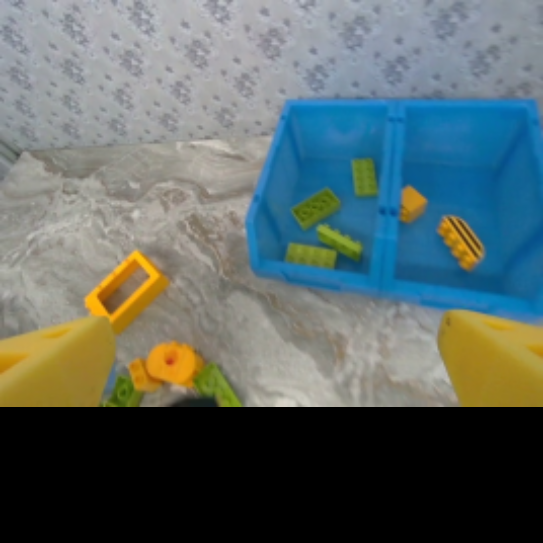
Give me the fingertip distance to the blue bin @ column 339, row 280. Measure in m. From the end effector fingertips to the blue bin @ column 339, row 280 it is 0.294 m.
